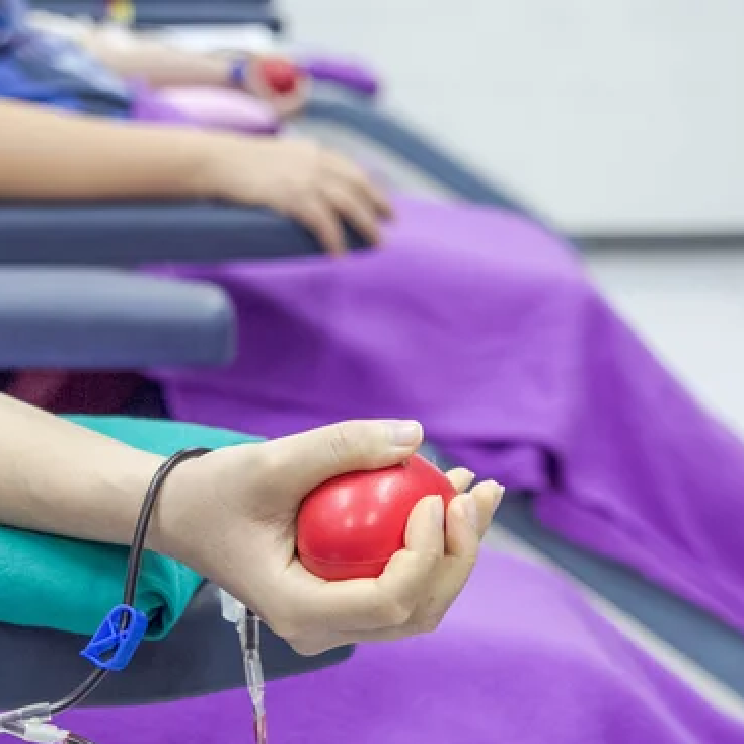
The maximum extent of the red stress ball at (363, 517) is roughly 63mm.
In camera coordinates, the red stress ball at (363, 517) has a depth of 809mm.
